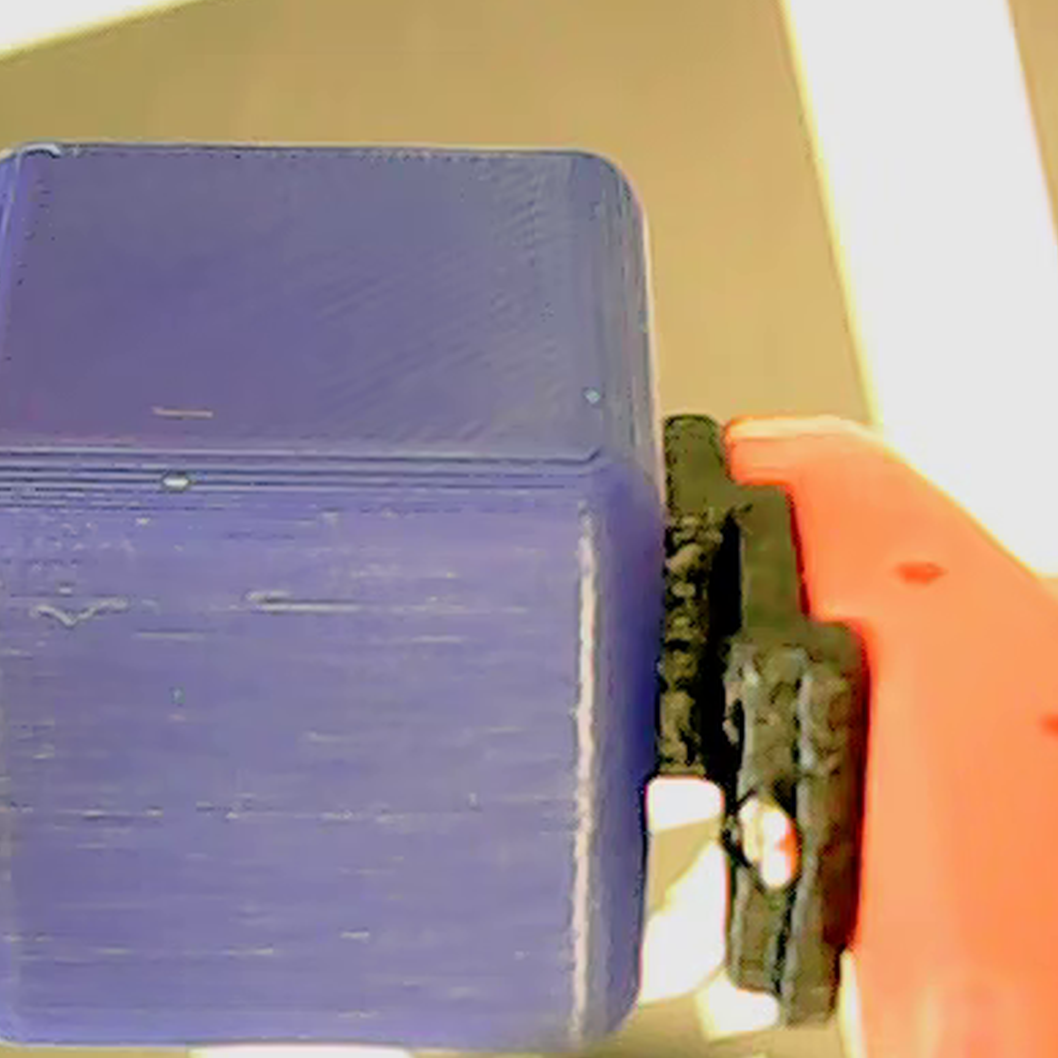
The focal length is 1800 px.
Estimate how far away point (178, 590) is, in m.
0.107
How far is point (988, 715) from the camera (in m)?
0.095
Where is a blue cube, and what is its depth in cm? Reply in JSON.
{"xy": [284, 489], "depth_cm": 10.6}
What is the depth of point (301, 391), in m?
0.112
